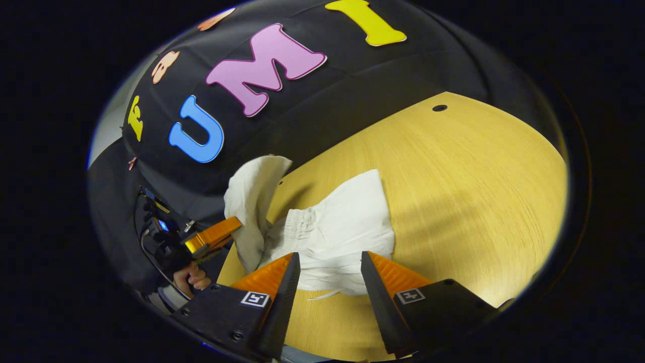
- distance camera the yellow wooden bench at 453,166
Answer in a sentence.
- That's 225 mm.
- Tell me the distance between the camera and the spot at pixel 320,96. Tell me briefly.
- Approximately 501 mm.
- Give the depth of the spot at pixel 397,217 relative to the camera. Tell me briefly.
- 240 mm.
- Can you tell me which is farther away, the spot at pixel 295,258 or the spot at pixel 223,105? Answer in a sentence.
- It's the spot at pixel 223,105.
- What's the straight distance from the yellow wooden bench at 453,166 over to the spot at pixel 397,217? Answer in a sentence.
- They're about 154 mm apart.
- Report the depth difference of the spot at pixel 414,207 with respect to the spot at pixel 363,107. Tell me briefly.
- Something like -299 mm.
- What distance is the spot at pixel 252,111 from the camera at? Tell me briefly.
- Looks like 533 mm.
